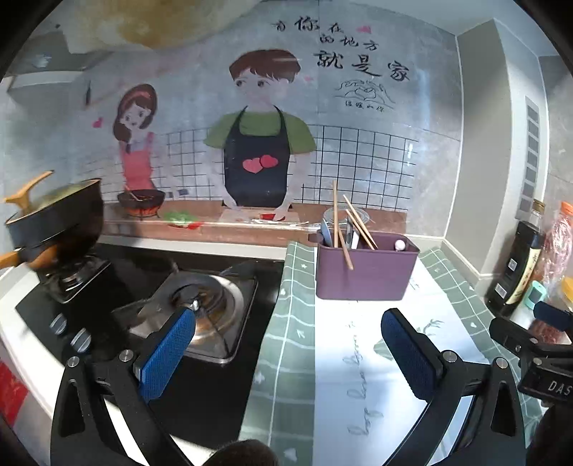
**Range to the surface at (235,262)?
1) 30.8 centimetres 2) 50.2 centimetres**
2

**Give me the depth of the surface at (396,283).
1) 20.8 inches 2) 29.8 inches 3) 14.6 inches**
3

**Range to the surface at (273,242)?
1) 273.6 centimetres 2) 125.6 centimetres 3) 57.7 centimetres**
3

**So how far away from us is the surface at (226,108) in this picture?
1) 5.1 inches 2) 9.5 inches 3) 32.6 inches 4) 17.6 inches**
4

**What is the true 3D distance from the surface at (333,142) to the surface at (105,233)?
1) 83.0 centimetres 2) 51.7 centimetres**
1

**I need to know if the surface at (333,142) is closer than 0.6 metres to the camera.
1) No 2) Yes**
2

